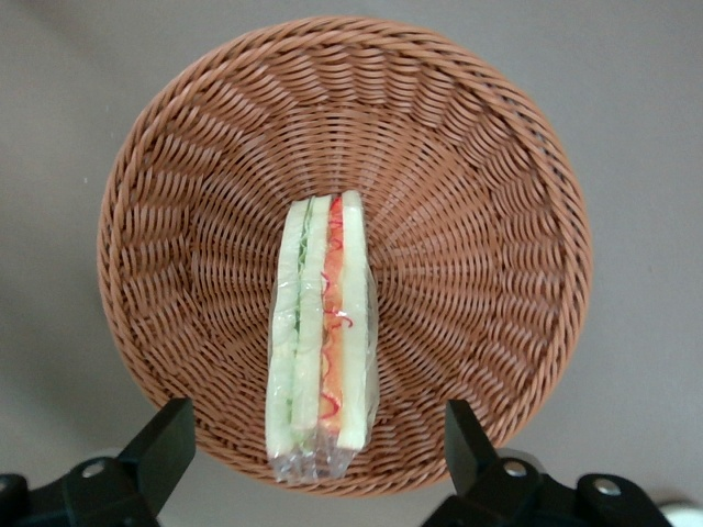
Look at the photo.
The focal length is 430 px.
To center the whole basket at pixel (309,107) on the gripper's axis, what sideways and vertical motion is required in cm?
2 centimeters left, 14 centimeters up
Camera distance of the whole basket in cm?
27 centimeters
